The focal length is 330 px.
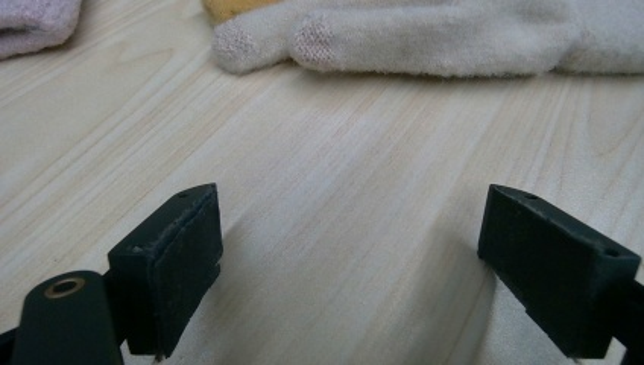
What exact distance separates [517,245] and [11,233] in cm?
14.8

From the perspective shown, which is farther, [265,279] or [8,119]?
[8,119]

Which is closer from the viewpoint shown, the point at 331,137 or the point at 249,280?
the point at 249,280

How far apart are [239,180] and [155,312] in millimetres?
61

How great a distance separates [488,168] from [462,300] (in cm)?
4.8

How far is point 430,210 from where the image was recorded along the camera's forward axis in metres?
0.110

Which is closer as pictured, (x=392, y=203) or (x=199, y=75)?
(x=392, y=203)

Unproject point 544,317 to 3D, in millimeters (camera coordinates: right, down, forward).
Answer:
(48, 29, 71)

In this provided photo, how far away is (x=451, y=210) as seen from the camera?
4.31 inches

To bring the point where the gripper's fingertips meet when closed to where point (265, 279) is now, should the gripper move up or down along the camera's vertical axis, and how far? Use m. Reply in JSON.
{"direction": "down", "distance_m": 0.021}

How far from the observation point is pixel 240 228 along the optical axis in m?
0.106

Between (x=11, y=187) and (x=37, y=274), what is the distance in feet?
0.118

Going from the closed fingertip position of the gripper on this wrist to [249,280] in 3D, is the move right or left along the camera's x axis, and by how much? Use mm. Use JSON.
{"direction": "left", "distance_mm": 31}

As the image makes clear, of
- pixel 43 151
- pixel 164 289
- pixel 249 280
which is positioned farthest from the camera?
pixel 43 151

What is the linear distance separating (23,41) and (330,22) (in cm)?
12.7

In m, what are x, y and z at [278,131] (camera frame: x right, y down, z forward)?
(-0.016, -0.019, 0.124)

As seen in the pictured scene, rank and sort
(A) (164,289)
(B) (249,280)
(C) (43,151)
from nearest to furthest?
(A) (164,289), (B) (249,280), (C) (43,151)

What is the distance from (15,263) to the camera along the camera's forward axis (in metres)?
0.101

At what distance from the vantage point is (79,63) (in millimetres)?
141

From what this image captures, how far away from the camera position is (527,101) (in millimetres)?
132

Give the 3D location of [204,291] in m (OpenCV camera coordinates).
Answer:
(-0.028, 0.026, 0.078)

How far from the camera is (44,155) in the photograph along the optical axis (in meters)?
0.119

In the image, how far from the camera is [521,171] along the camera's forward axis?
11.7cm

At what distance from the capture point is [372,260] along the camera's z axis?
0.334ft

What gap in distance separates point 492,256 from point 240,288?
0.071 metres

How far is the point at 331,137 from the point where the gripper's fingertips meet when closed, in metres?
0.027

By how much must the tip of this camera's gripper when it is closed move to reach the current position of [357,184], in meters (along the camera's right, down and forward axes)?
(0.003, -0.007, 0.001)
